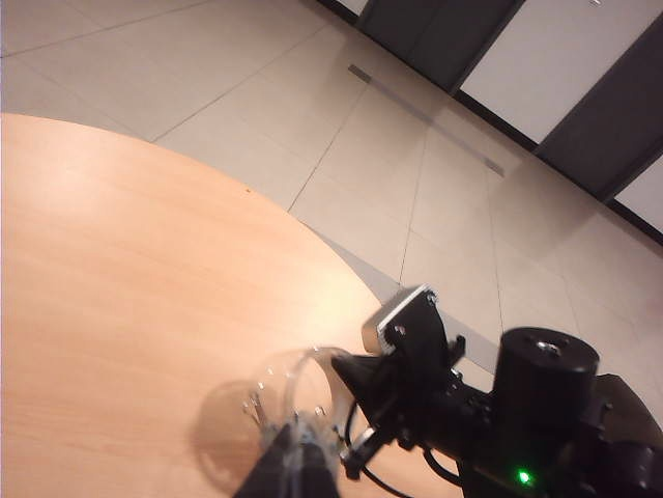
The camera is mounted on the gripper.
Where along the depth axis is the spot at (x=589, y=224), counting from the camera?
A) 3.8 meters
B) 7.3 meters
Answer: A
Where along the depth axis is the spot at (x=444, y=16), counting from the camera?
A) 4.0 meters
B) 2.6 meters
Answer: A
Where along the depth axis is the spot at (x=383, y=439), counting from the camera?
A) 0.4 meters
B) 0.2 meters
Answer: A
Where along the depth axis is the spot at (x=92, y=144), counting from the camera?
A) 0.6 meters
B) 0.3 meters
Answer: A
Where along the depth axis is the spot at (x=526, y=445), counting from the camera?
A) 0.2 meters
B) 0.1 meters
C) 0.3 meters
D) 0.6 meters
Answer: C
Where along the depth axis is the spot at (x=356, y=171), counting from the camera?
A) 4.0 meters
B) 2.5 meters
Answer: B
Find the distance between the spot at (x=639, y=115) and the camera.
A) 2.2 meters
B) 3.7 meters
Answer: B
